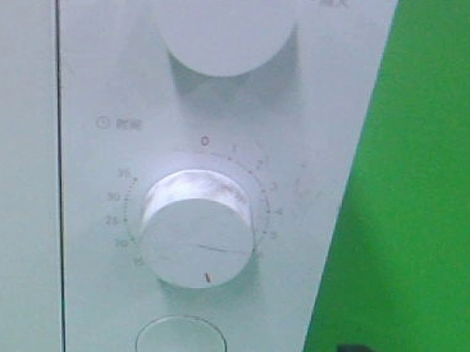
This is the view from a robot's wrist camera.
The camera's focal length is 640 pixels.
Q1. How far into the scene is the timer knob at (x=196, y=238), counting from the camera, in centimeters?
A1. 20.1

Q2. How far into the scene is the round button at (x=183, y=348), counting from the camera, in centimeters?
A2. 24.8

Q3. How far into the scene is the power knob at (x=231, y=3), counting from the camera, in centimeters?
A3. 16.1

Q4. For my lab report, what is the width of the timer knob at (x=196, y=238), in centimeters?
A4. 3.5

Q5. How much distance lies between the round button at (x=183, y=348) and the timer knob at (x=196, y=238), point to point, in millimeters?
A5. 64

